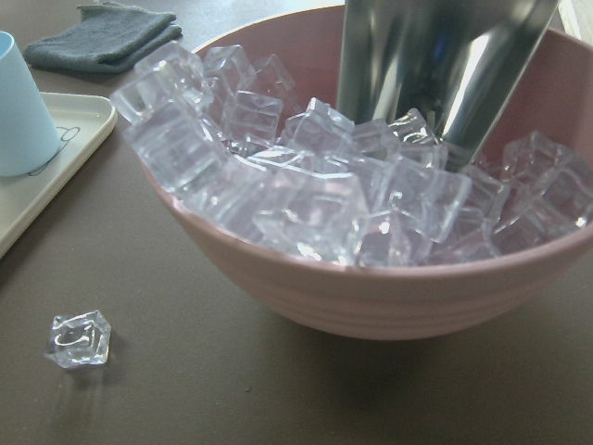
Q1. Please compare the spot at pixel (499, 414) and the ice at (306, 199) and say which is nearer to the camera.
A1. The ice at (306, 199).

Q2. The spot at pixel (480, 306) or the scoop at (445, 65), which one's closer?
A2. The spot at pixel (480, 306).

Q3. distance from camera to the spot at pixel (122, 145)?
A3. 13.3 inches.

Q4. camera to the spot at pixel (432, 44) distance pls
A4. 6.9 inches.

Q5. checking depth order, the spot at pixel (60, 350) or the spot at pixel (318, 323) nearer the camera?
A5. The spot at pixel (318, 323).

